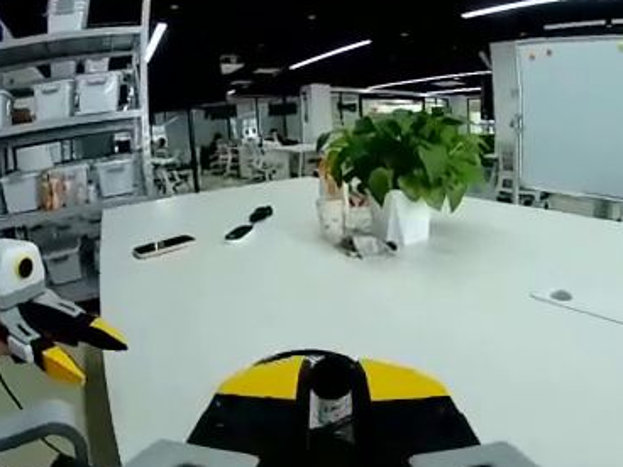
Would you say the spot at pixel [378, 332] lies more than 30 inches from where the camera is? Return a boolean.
False
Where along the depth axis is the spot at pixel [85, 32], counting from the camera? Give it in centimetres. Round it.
170 centimetres
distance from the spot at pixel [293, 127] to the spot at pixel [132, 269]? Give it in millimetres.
5285 millimetres
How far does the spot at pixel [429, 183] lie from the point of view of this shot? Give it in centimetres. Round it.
68 centimetres
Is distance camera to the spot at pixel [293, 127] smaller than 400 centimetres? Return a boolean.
False
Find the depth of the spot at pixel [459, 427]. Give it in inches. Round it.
3 inches
